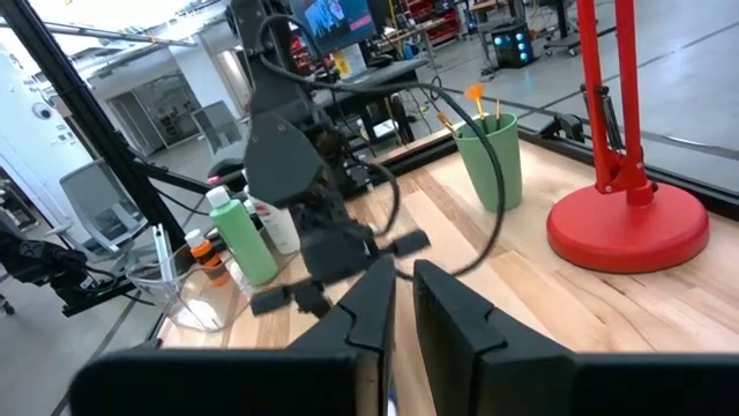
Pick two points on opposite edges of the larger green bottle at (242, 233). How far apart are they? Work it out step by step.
Actual span ≈ 4.9 cm
Endpoints: (226, 243), (254, 227)
Span in pixels = √((254 - 226)² + (243 - 227)²) = 32 px
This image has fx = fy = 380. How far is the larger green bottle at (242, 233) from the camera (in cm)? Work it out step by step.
Depth = focal length × actual span / span in pixels = 380 × 4.9 / 32 = 58.2 cm
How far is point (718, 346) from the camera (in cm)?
28.3
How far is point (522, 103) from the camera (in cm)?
354.2
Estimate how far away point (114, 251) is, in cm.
292.0
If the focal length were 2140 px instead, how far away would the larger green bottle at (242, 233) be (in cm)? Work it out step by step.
Depth = focal length × actual span / span in pixels = 2140 × 4.9 / 32 = 327.7 cm
